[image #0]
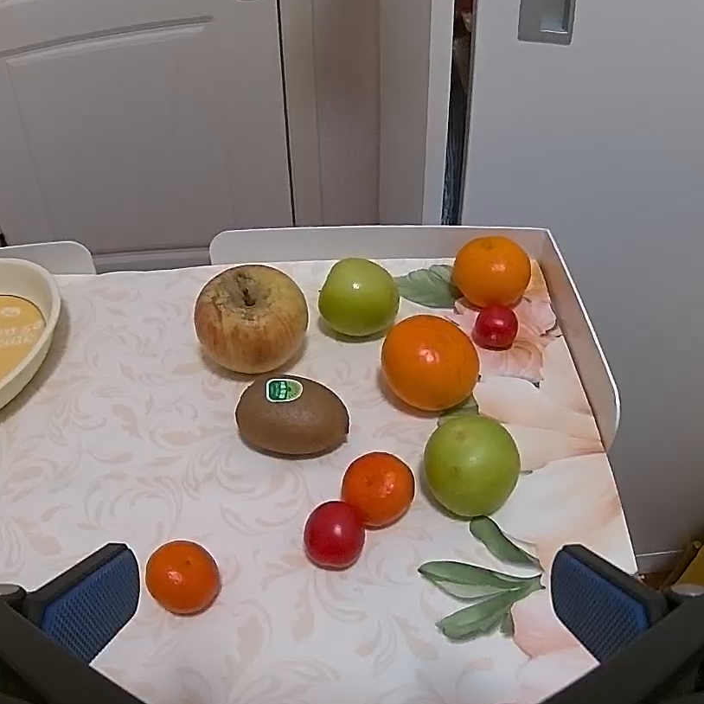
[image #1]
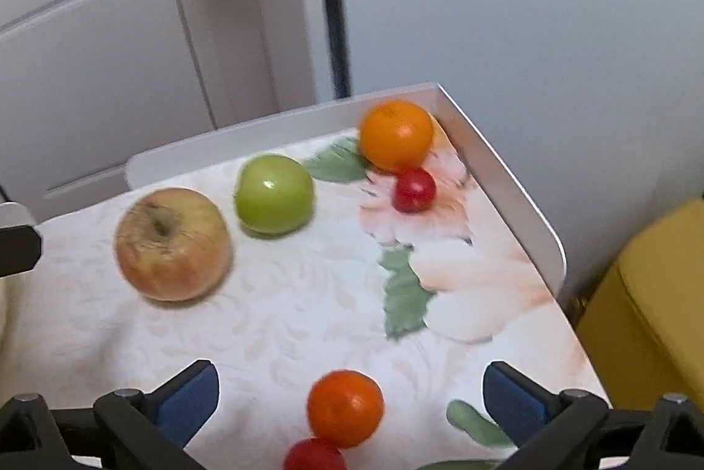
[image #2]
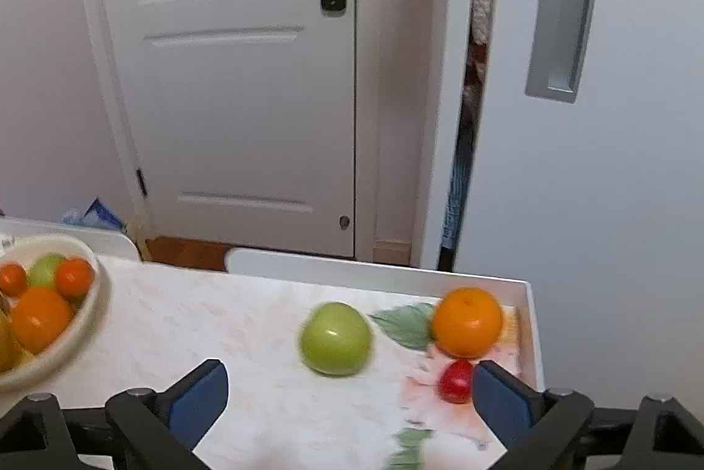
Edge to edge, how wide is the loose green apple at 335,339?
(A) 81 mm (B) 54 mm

B

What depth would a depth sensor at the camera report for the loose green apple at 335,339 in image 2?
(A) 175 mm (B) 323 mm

B

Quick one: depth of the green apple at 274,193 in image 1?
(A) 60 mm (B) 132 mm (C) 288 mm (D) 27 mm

C

